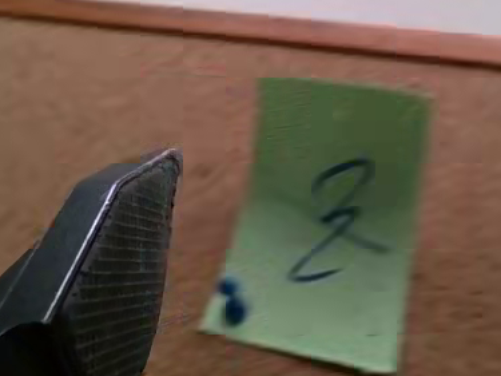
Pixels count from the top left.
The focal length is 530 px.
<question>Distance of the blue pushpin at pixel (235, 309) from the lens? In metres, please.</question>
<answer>0.141 metres.</answer>
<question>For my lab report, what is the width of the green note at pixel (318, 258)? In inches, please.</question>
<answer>2.1 inches.</answer>
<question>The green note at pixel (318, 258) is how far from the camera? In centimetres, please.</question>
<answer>15.0 centimetres.</answer>
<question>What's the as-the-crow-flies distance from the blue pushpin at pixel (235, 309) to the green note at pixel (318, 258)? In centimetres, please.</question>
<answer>2.7 centimetres.</answer>
